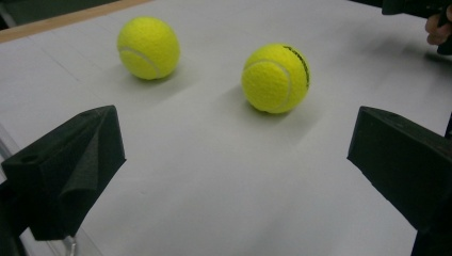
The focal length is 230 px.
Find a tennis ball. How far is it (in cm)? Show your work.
Location: (275, 74)
Edges: (275, 44), (275, 113)
Span in the image = 113 - 44 = 69 px
Physical span: about 6.3 cm
Depth = focal length * physical span / span in the image = 230 * 6.3 / 69 = 21.0 cm
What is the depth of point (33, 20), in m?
1.236
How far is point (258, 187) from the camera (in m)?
0.180
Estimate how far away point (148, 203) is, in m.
0.168
